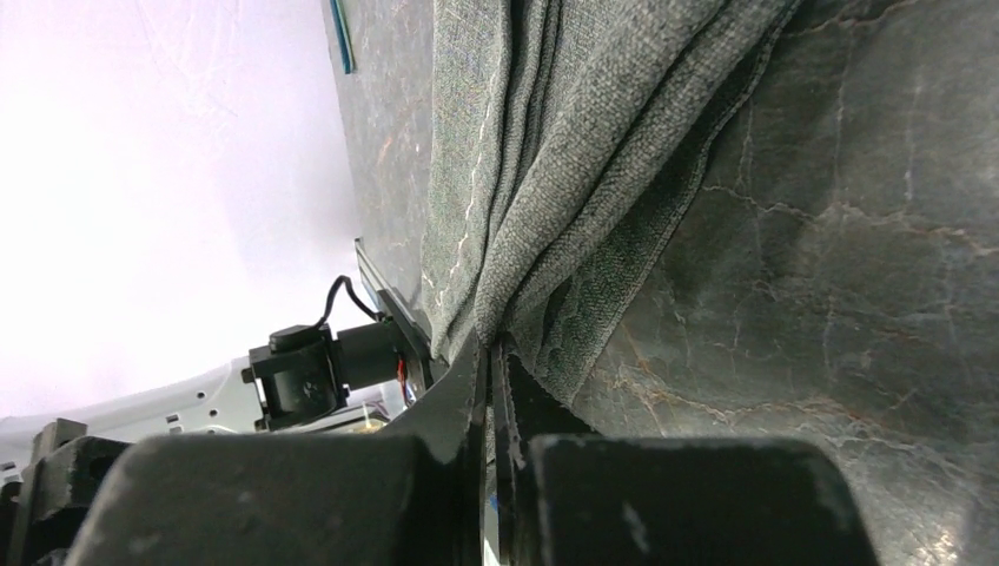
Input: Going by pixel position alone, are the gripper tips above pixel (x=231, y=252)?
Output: No.
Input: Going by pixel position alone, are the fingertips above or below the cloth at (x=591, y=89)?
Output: Below.
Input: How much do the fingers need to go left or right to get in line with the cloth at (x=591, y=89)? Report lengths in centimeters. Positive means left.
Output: -2.2
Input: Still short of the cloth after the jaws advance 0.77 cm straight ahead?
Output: Yes.
